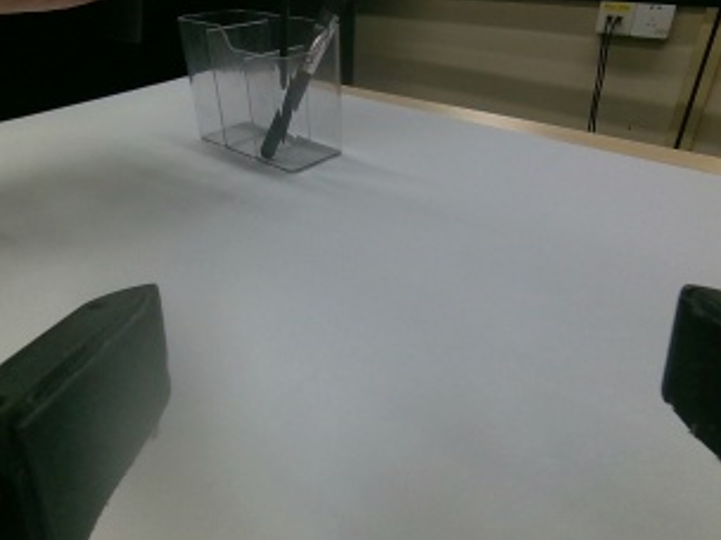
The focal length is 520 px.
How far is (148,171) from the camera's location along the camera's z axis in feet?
1.329

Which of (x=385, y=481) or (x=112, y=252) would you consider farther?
(x=112, y=252)

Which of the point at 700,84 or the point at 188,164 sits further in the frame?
the point at 700,84

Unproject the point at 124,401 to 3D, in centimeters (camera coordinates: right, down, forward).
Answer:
(-3.3, 1.9, 7.4)

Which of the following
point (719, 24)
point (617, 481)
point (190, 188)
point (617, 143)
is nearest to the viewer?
point (617, 481)

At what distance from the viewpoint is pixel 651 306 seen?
9.83 inches

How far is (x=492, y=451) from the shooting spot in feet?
0.608

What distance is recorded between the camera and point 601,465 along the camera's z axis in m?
0.179

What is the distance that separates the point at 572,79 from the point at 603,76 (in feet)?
0.258

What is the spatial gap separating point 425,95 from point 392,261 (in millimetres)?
1493

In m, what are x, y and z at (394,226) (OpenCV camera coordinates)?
(0.022, -0.027, 0.323)

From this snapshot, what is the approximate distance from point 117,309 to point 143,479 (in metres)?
0.130

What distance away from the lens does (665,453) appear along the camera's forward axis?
181mm

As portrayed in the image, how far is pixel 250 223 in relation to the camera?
0.330 metres

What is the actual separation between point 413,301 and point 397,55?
1565 mm

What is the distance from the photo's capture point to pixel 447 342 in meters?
0.234

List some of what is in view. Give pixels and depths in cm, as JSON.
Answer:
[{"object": "brush", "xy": [300, 72], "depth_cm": 36.5}, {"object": "holder", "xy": [259, 84], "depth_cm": 37.0}]

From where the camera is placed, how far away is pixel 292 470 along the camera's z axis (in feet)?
0.597
